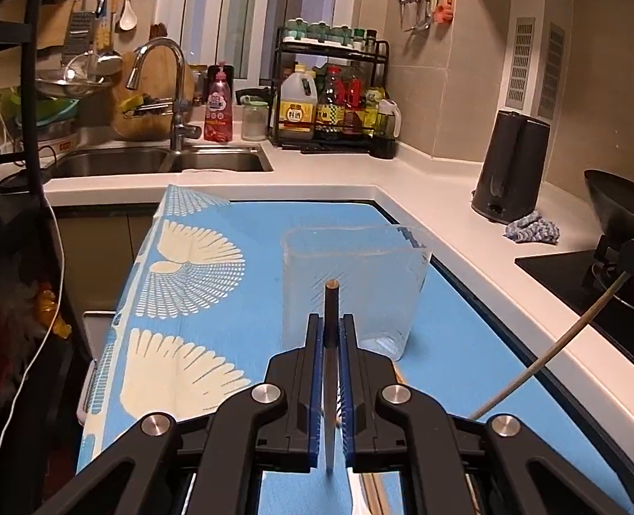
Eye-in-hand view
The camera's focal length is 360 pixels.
Which is closer to where the photo was taken from, pixel <319, 476> or pixel <207, 458>?
Pixel <207, 458>
depth from camera for the blue cloth at <217, 264>
Use millimetres.
540 mm
At what distance from the camera does pixel <297, 68> appear? Use millimetres.
1045 mm
Guess how far the white counter at <476, 230> is from the lens. Use millimetres.
649 mm
What distance separates pixel <294, 66> from the camera? Use millimetres.
1065 mm
Distance of the blue cloth at <217, 264> relative to the white counter at <476, 230>? Use millimetres.
486 mm
Distance of pixel <297, 68> relative to pixel <207, 458>? Use millimetres.
1188 mm
How far back from the lens is pixel <168, 218>? Use millimetres.
624 mm
